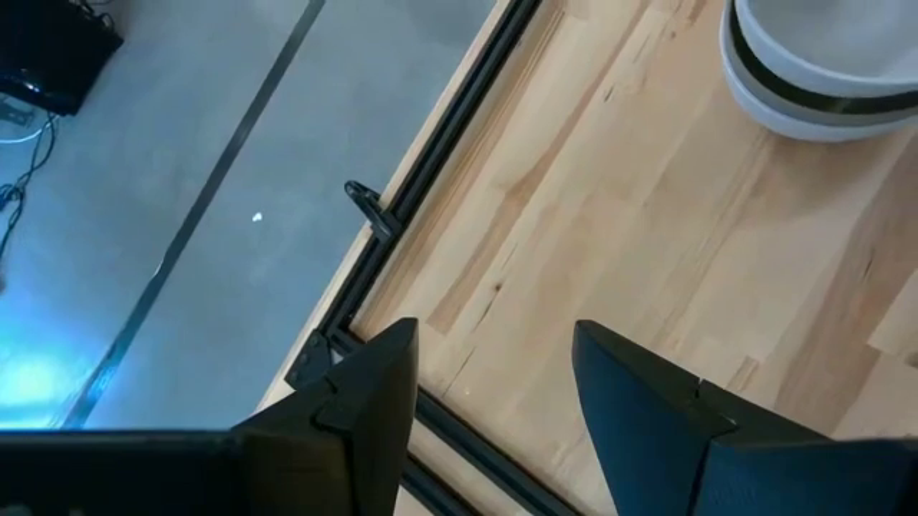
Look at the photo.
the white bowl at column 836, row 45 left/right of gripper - Right.
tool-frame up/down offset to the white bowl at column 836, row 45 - Up 8.9 cm.
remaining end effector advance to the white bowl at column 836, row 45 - 26.2 cm.
